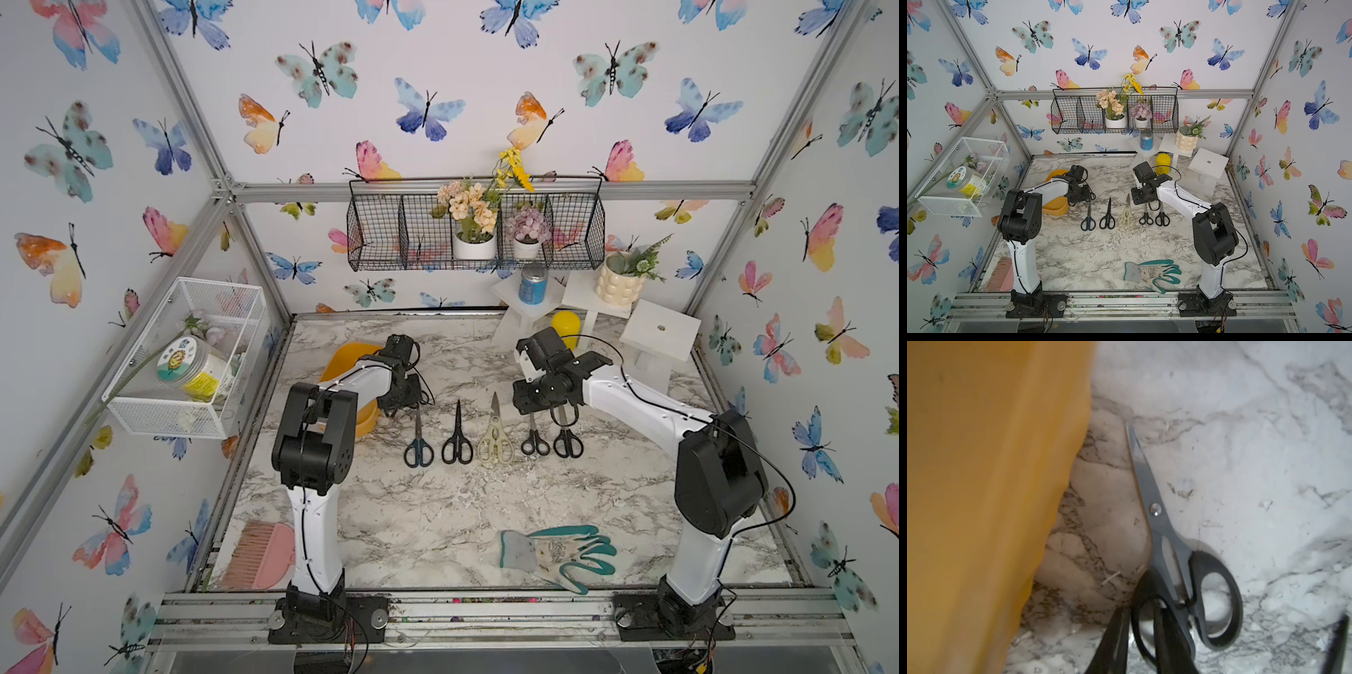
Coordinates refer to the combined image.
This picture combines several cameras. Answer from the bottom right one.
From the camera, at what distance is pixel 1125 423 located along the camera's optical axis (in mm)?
88

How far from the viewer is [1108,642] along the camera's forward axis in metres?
0.069

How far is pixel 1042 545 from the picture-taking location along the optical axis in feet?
0.296

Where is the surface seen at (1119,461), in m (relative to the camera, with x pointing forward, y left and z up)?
(0.089, 0.005, 0.020)

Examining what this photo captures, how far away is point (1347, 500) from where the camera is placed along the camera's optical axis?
3.92 inches

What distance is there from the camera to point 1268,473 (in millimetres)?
95

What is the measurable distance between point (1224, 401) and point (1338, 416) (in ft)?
0.218

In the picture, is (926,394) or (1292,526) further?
(1292,526)

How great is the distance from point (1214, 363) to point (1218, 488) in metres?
0.056

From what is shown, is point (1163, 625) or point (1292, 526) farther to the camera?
point (1292, 526)

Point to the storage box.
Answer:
(957, 486)

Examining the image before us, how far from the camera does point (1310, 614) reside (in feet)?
0.343

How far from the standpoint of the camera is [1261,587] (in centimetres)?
10.1

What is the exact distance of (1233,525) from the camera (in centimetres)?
9.6

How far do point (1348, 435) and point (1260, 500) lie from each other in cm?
6.1

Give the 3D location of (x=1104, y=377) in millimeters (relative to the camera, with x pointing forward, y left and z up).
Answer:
(86, 11, 55)

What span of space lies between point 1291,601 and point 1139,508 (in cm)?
10.4
